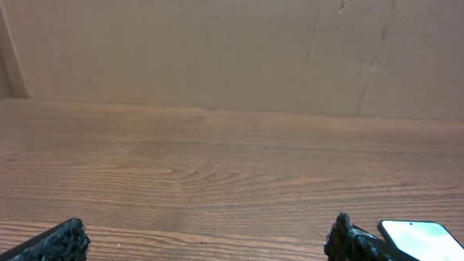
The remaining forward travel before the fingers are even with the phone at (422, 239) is 14 centimeters.
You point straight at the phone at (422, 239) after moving 24 centimeters right and 16 centimeters down.
